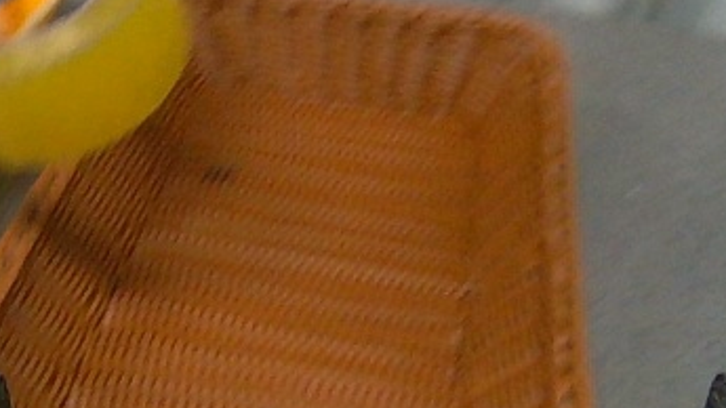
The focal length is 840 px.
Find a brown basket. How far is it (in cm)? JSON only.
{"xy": [280, 333], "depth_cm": 39.5}
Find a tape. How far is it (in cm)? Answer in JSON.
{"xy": [43, 97], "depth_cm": 28.1}
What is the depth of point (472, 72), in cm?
50.5
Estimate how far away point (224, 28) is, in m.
0.51
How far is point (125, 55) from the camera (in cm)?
28.8
